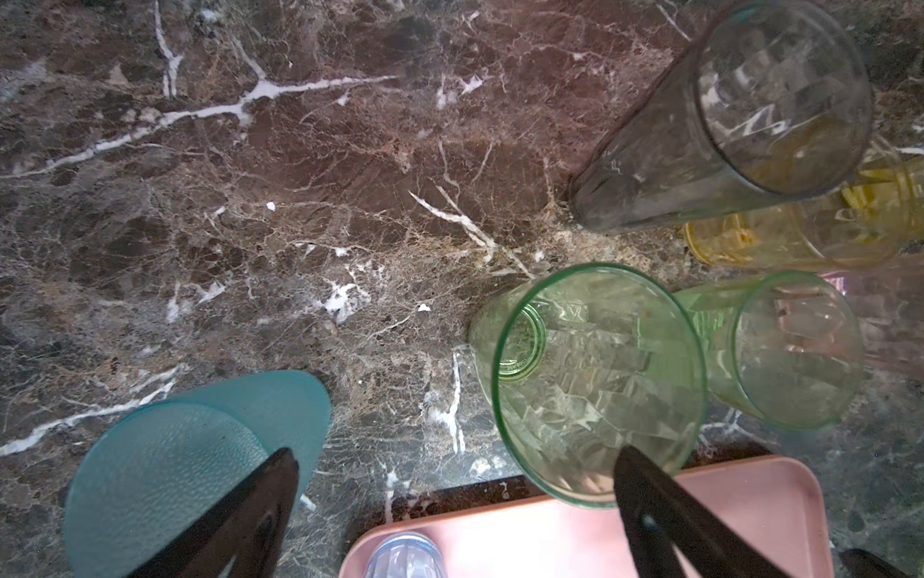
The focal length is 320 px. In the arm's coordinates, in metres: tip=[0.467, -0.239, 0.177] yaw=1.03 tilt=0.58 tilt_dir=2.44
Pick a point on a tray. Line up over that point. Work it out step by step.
Tray: pixel (537, 536)
Going straight down, the gripper lands at: (427, 374)
Offset right in the image ≈ 0.083 m
Offset up in the image ≈ -0.116 m
Image right, in the arm's axes = (cos(yaw), sin(yaw)) = (cos(1.03), sin(1.03)) = (0.515, 0.857)
Image up, in the arm's axes = (-sin(yaw), cos(yaw)) = (-0.857, 0.515)
Move = offset right × image right + offset up × image up = 0.083 × (0.515, 0.857) + (-0.116) × (-0.857, 0.515) = (0.142, 0.011) m
New position = tip + move = (0.467, -0.239) + (0.142, 0.011) = (0.609, -0.228) m
Length of the move = √(0.142² + 0.011²) = 0.142 m
Lined up before the move (within 0.02 m)? 0.142 ≥ 0.02, so no
